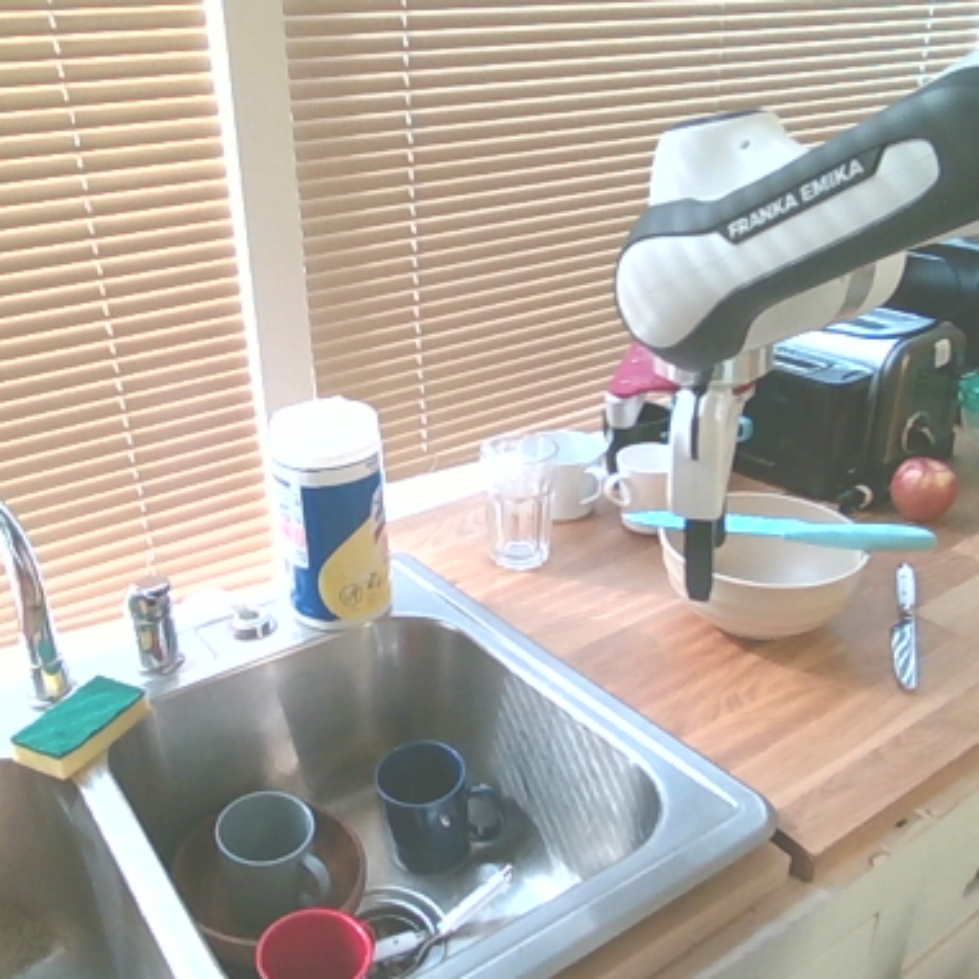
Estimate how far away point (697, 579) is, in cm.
76.4
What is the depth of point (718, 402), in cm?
68.6
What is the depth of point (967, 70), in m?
0.424
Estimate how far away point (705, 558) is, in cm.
75.0
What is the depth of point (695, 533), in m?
0.740
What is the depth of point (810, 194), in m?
0.484
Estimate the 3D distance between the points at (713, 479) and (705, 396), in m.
0.060
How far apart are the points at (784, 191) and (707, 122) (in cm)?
17.2
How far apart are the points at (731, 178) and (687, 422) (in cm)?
15.6
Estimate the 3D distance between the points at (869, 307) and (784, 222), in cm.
14.9
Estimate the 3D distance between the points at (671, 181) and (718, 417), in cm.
15.8
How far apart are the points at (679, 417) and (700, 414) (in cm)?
1.3
